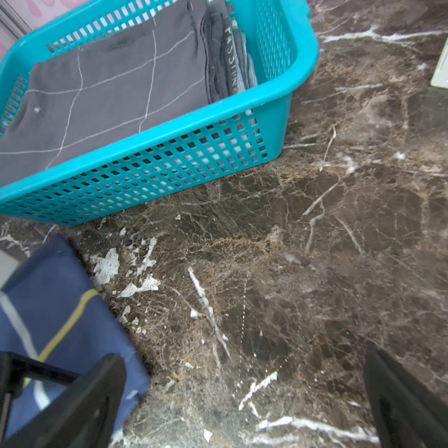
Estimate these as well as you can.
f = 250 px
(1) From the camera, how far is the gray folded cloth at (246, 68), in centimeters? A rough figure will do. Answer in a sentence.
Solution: It's 29 cm away.
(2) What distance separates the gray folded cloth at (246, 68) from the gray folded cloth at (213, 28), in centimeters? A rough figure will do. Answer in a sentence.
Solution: It's about 5 cm.
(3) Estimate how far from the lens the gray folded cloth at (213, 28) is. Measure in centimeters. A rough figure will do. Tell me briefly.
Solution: Depth: 27 cm.
